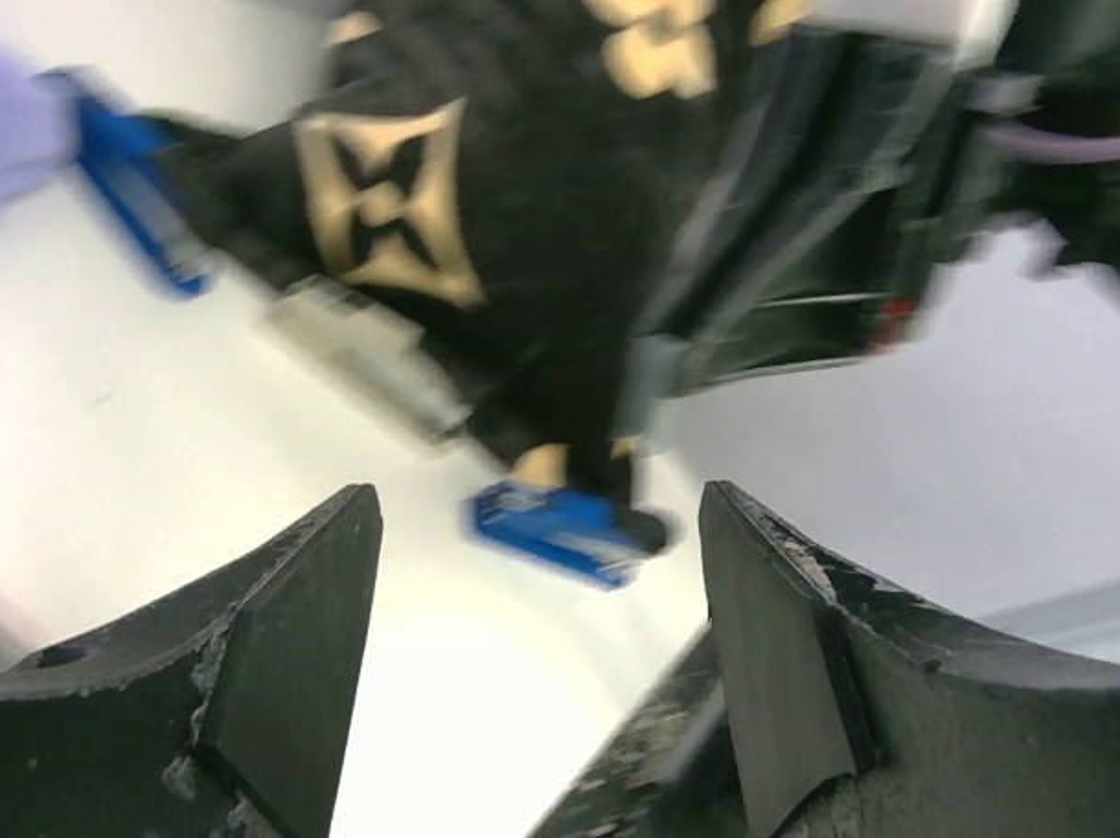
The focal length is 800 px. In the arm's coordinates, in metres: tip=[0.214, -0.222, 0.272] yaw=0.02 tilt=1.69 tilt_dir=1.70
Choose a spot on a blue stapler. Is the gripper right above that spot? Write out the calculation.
Blue stapler: pixel (122, 138)
Where the gripper would land: below the image
Gap right in the image ≈ -0.138 m
Gap up in the image ≈ 0.341 m
Image right, in the arm's axes = (cos(yaw), sin(yaw)) = (cos(0.02), sin(0.02)) = (1.000, 0.020)
Image up, in the arm's axes = (-sin(yaw), cos(yaw)) = (-0.020, 1.000)
Move = gap right * image right + gap up * image up = -0.138 * (1.000, 0.020) + 0.341 * (-0.020, 1.000) = (-0.145, 0.338) m
New position = tip + move = (0.214, -0.222) + (-0.145, 0.338) = (0.069, 0.116) m
Distance to move = sqrt((-0.145)^2 + 0.338^2) = 0.368 m
Lined up (within 0.02 m)? 0.368 >= 0.02, so no
